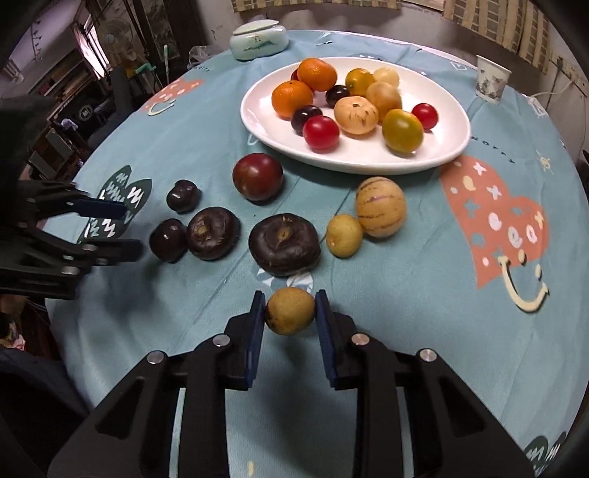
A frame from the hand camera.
the white plate depth value - 152 millimeters.
object width the small yellow fruit seen at (344, 235) - 25 millimeters.
camera-to-striped yellow melon distance - 129 millimeters.
3D dist the white plate seen at (452, 147) to the small yellow-brown fruit seen at (290, 310) - 193 millimeters.
